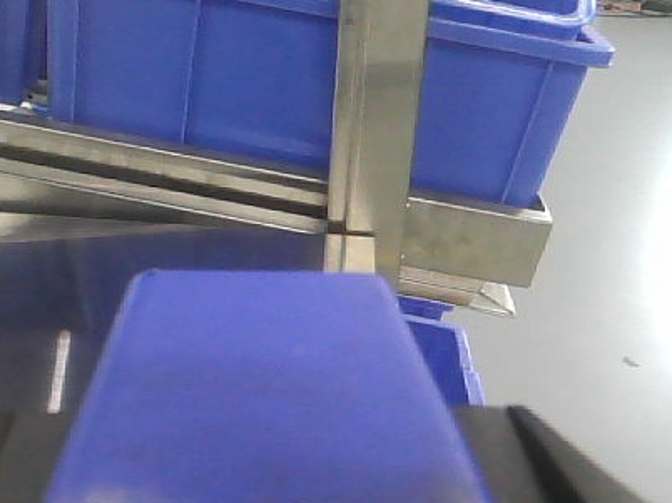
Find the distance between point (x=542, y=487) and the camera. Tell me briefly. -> 97mm, roughly.
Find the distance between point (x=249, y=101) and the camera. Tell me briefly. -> 704mm, roughly.
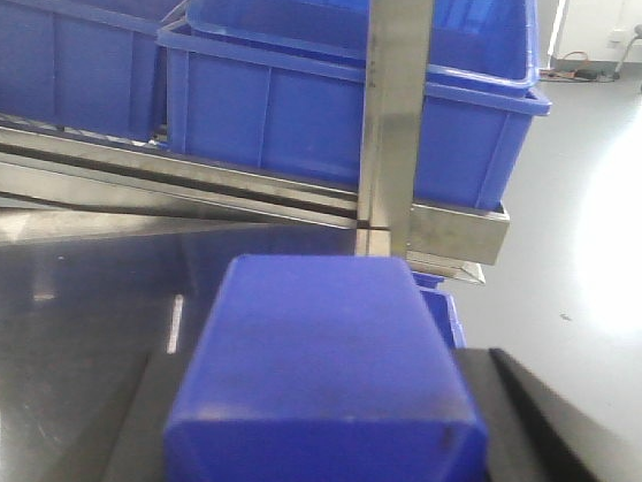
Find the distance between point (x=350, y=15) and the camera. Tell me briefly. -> 933mm, roughly.
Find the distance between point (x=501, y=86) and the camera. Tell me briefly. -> 657mm, roughly.
